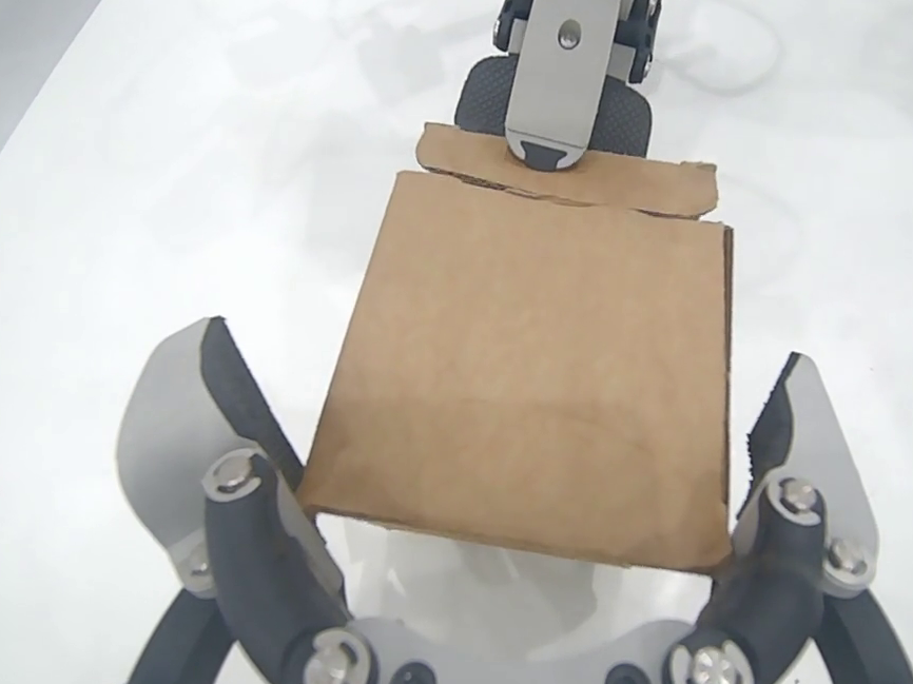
Q: What is the distance between the camera and the cardboard at (x=531, y=376)?
A: 4.4 inches
Q: Is the cardboard at (x=531, y=376) small enough across to fit a 4 inches opening?
A: yes
